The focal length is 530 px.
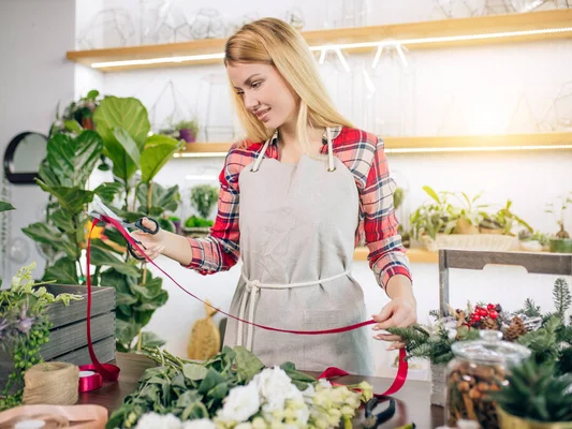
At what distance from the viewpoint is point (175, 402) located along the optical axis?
70 centimetres

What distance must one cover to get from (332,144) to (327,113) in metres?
0.08

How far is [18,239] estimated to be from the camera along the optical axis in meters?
3.29

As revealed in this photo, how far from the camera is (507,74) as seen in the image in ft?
9.14

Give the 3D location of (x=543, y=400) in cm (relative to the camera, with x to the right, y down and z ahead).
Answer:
(25, 18, 51)

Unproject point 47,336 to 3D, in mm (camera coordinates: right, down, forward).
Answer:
(-392, 200, 879)

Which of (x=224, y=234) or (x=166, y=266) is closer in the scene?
(x=224, y=234)

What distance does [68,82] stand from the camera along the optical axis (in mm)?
3173

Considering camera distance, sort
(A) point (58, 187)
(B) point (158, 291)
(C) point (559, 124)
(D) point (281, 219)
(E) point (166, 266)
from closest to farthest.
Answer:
(D) point (281, 219) < (A) point (58, 187) < (B) point (158, 291) < (C) point (559, 124) < (E) point (166, 266)

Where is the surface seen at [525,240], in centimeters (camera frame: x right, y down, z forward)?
(117, 13, 260)

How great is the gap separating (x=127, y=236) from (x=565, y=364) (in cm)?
78

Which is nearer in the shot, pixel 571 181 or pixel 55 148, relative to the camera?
pixel 55 148

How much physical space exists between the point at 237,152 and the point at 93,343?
2.10 ft

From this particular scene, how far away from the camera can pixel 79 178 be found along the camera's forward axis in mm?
1947

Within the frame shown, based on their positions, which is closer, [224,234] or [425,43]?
[224,234]

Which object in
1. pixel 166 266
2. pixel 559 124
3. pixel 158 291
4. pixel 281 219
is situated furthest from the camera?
pixel 166 266

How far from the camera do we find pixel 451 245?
2.52 meters

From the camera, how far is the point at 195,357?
9.71 ft

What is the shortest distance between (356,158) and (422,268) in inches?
58.7

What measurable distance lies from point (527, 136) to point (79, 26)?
2.58m

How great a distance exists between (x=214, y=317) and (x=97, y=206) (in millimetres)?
2210

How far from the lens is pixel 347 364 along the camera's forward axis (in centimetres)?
126

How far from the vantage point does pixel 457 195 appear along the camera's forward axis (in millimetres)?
2868
